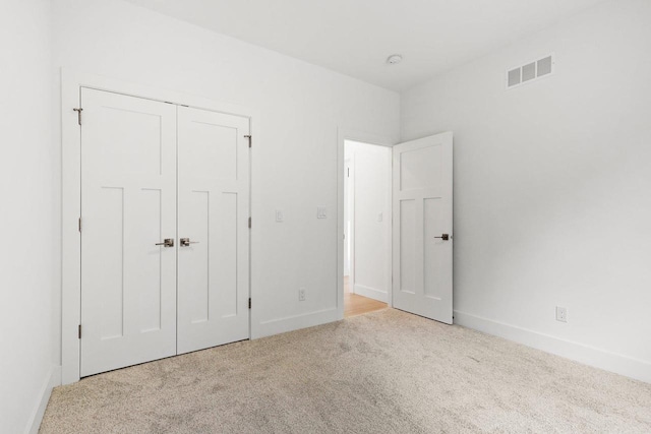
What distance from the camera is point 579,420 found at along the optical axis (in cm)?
186

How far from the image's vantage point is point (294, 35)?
9.60 ft

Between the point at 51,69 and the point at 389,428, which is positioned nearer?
the point at 389,428

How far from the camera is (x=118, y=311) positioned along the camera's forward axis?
8.07 feet

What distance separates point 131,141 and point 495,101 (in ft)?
10.5

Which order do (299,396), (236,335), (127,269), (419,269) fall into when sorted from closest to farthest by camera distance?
(299,396), (127,269), (236,335), (419,269)

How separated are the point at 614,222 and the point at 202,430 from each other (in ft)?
10.0

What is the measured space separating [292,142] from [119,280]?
189 cm

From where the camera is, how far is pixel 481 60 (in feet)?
11.0

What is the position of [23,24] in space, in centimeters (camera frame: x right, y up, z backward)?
(-147, 94, -164)

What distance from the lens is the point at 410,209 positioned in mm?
3924

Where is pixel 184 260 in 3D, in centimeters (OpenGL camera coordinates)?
(-115, -36, -274)

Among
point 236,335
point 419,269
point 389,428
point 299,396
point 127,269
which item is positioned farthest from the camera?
point 419,269

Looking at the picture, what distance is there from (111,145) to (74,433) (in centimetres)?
179

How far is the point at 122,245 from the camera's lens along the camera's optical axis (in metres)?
2.48

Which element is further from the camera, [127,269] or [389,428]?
[127,269]

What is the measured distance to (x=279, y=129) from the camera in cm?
325

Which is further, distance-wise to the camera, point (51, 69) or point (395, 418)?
point (51, 69)

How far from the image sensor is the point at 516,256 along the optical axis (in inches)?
121

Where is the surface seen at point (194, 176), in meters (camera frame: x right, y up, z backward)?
(-1.08, 0.34, -2.78)

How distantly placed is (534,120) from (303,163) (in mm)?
2115

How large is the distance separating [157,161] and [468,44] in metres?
2.89

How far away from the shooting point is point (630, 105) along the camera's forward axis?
2.41 m
